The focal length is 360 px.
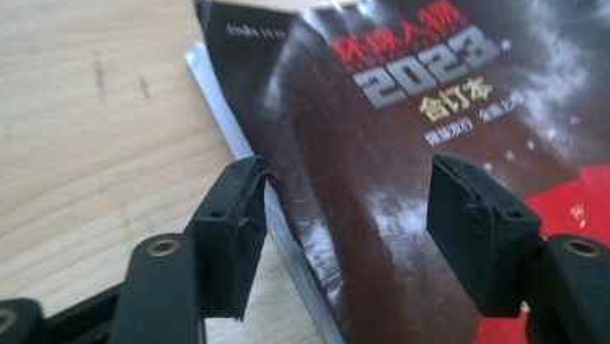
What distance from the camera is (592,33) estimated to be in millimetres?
190

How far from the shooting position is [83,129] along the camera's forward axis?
0.561 feet

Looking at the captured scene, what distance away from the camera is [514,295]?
0.235 feet

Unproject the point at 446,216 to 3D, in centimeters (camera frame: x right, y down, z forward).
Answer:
(3.6, 1.1, 9.0)

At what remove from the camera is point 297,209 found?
0.448 feet

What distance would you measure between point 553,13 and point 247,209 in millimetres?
223

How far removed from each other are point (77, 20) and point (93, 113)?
0.079 m

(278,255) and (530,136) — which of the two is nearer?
(278,255)

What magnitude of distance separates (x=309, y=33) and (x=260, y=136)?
0.232 ft

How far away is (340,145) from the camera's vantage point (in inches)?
6.29

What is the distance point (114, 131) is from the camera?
6.73 inches

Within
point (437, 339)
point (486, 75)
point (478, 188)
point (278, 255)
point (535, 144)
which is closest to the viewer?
point (478, 188)

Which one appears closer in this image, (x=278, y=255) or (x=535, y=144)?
(x=278, y=255)

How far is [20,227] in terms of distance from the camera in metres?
0.146

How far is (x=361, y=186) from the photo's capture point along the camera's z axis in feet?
0.473

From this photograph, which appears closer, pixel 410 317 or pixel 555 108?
pixel 410 317

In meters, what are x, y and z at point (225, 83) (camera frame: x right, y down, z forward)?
(-0.038, -0.042, 0.170)

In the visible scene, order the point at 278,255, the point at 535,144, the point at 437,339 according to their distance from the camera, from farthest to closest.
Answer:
1. the point at 535,144
2. the point at 278,255
3. the point at 437,339

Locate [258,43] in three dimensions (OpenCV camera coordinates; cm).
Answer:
(-2.4, -6.6, 18.0)

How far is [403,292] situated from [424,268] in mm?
11

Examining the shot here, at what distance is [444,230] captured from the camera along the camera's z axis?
91mm

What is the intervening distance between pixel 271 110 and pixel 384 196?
0.217ft

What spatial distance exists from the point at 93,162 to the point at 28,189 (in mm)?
28
